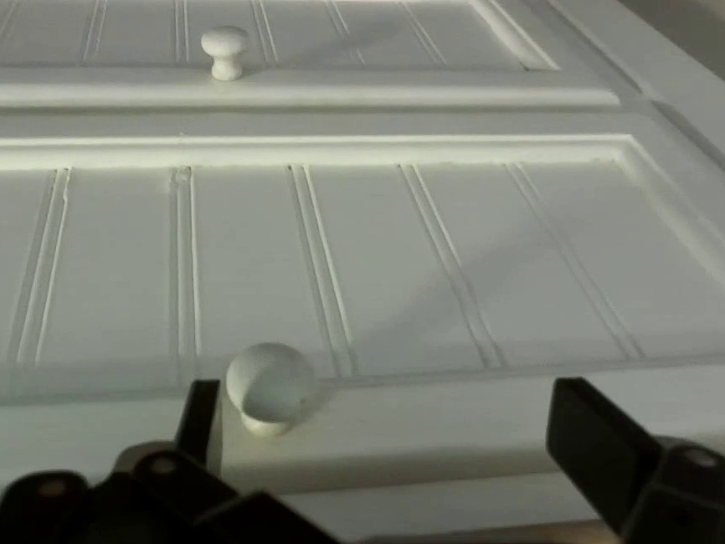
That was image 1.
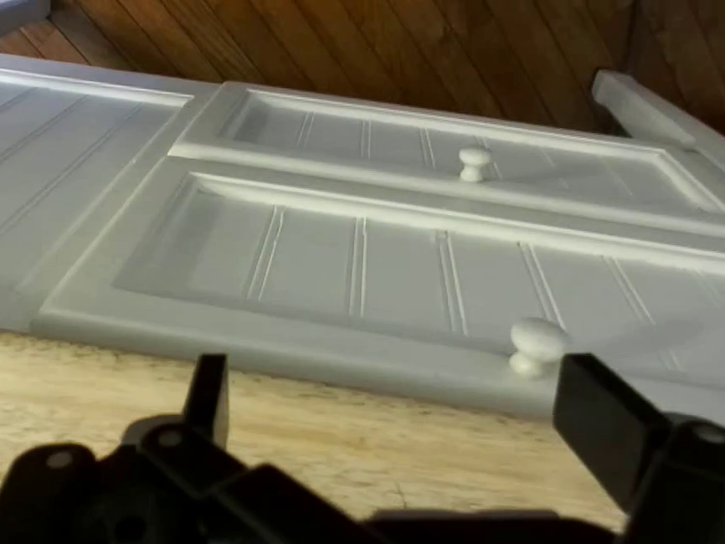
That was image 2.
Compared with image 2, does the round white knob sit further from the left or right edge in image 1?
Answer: right
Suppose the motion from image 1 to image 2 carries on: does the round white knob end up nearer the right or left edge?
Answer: right
